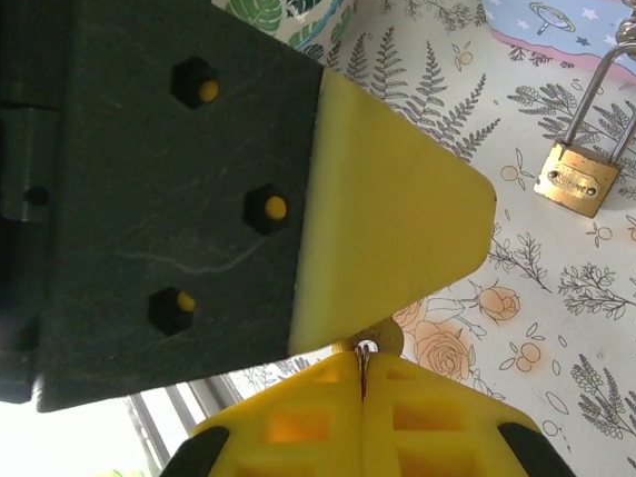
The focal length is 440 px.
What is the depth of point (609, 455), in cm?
17.9
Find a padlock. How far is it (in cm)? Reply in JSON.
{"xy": [577, 177], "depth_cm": 19.0}
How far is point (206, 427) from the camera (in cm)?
6.3
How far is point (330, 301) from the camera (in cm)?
5.2
